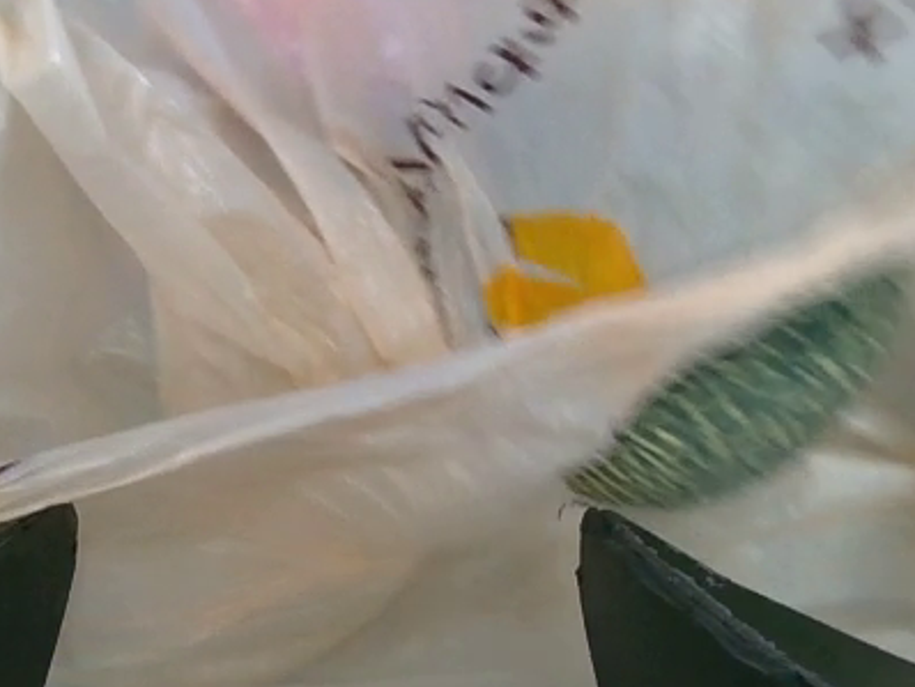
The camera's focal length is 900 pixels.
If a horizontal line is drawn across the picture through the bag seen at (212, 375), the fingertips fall below it.
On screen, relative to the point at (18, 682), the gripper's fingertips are higher.
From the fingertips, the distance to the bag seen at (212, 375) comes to 45 mm.
